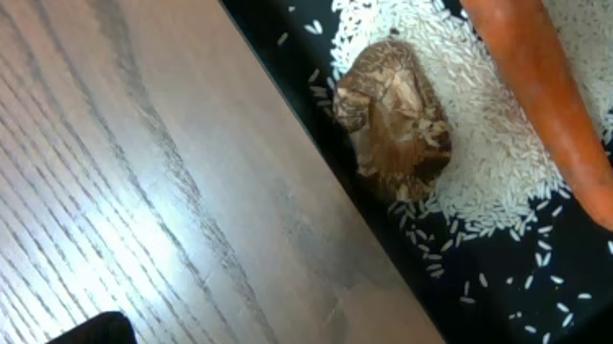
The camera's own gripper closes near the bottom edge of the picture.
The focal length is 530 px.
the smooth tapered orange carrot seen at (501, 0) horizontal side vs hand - right
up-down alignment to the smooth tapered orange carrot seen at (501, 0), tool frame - 33mm up
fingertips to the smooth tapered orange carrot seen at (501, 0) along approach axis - 144mm
